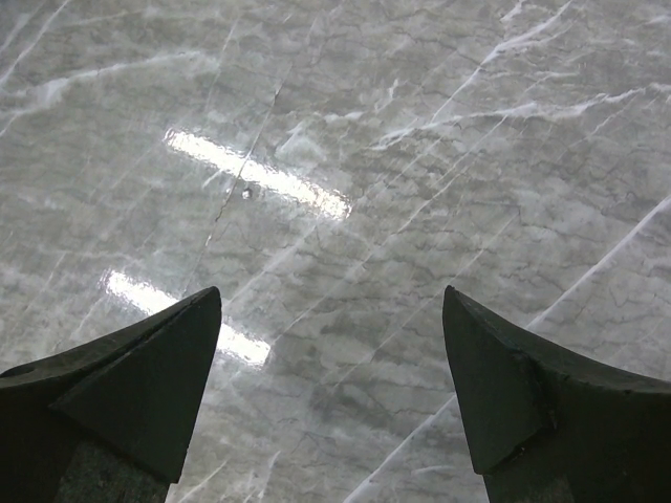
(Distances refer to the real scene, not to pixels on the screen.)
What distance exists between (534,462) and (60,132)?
0.253 meters

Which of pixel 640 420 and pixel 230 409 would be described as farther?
pixel 230 409

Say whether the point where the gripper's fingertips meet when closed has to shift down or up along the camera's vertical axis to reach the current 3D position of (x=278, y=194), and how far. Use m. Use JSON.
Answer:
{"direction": "up", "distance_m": 0.046}

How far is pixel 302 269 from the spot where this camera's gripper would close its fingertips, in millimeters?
54

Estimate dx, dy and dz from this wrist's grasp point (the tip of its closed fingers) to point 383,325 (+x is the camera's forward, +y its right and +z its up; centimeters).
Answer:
(4.6, 2.4, -1.7)

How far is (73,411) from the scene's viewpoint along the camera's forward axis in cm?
7.0

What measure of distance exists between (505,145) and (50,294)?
0.240m

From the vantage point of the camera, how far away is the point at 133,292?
206 mm

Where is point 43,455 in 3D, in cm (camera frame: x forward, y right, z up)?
(6.4, -4.7, -3.2)

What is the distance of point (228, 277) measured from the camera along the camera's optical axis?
203mm

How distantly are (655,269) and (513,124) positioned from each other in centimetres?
9.4

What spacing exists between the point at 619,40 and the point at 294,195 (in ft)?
0.569

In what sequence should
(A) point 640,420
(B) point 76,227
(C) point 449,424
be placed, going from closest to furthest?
(A) point 640,420 < (C) point 449,424 < (B) point 76,227

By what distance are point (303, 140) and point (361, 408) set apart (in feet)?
0.434

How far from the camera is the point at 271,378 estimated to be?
198 millimetres

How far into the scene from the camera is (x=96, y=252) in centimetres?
21.0

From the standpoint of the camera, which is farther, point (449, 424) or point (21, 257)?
point (21, 257)

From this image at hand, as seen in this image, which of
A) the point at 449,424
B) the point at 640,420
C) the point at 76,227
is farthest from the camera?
the point at 76,227

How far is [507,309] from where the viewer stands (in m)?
0.192

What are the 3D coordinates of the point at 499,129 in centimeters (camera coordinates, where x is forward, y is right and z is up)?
(19.8, 7.5, 5.8)

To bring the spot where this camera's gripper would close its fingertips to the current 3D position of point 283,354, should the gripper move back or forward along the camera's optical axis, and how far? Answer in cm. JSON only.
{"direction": "forward", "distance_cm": 4.9}

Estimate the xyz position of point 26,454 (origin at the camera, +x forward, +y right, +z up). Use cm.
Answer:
(6.1, -4.7, -3.1)

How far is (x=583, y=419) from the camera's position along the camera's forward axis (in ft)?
0.198

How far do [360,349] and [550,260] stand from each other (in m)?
0.099

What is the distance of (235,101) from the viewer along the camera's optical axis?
209 millimetres

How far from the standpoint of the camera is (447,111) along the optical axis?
200 millimetres

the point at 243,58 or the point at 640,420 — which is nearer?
the point at 640,420
